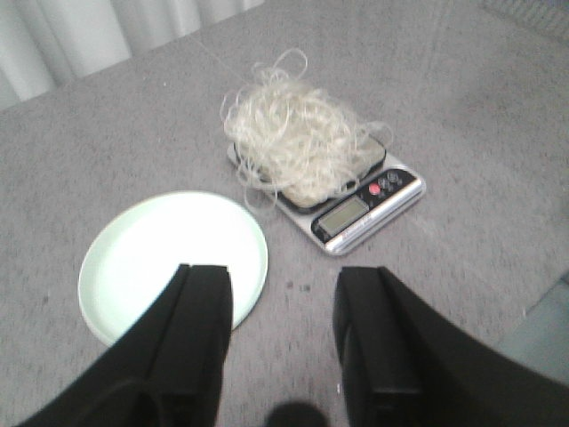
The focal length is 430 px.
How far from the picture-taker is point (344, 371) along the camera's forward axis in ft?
0.326

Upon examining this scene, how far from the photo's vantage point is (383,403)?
3.05 inches

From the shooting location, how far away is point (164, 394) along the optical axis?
7.4 centimetres

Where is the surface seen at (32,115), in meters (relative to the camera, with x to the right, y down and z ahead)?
(-0.355, -0.110, 0.618)

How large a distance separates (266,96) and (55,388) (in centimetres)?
33.0

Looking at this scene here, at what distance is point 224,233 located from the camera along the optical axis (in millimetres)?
467

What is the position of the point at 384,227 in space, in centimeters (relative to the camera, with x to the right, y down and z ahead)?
(10.8, 3.6, 47.4)

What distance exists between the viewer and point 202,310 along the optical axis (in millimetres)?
94

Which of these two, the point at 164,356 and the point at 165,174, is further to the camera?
the point at 165,174

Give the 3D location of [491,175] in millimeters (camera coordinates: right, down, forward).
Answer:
(242, -21, 516)

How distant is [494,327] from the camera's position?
0.400 metres

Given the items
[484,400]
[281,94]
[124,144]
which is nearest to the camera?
[484,400]

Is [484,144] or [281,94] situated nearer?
[281,94]

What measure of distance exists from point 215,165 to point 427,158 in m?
0.261

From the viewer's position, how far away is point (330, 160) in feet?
1.489

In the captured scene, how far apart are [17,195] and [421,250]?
1.537 ft

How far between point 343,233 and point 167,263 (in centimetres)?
18.3

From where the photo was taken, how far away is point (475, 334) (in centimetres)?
39.8

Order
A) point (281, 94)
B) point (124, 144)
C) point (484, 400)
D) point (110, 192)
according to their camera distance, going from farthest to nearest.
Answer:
point (124, 144) → point (110, 192) → point (281, 94) → point (484, 400)

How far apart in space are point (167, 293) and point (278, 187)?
1.164ft

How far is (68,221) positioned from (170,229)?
0.121 meters

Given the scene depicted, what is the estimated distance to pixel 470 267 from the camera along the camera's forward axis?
1.444 ft

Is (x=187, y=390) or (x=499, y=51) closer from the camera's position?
(x=187, y=390)
